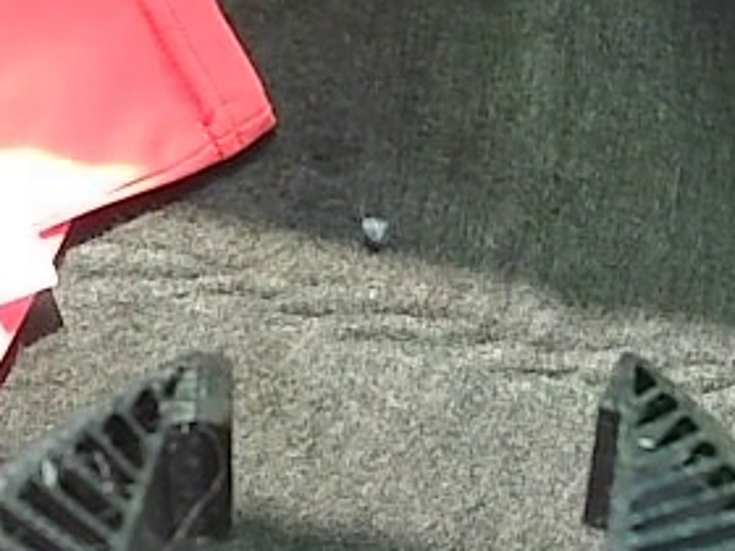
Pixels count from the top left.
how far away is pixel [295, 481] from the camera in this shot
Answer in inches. 11.5
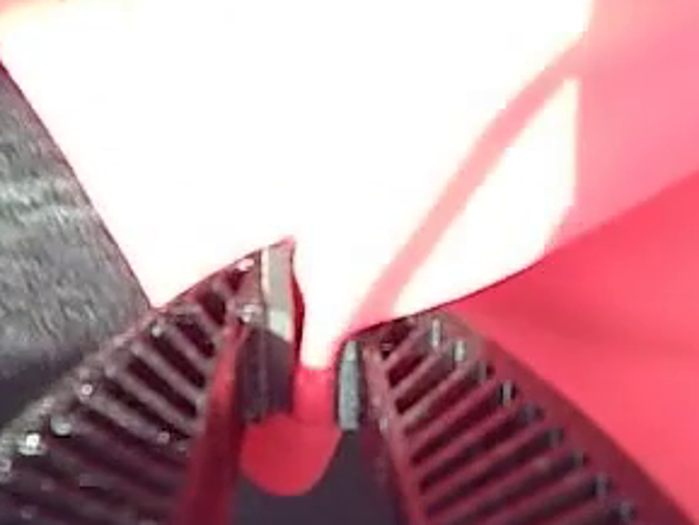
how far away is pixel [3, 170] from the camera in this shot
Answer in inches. 7.1
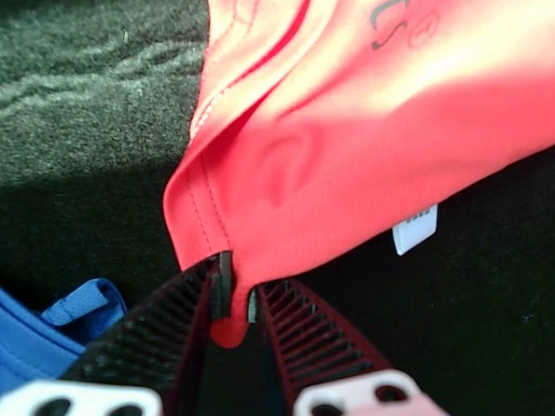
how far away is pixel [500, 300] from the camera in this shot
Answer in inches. 7.3
